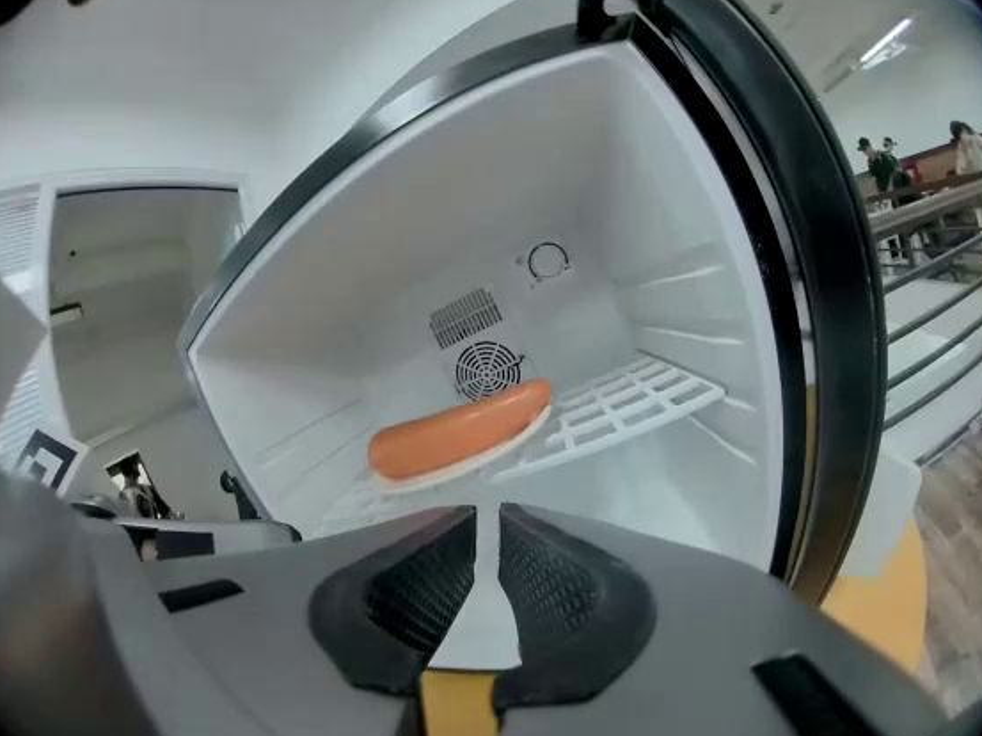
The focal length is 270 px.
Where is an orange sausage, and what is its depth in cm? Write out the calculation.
Pixel: (435, 441)
Opposite edges: (453, 407), (470, 456)
Size in the image = sqrt((470 - 453)^2 + (456 - 407)^2) = 52 px
Actual size: about 4.2 cm
Distance from the camera = focal length * actual size / size in the image = 270 * 4.2 / 52 = 21.8 cm
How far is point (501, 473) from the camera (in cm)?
17.8
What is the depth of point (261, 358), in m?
0.223
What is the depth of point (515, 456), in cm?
19.3
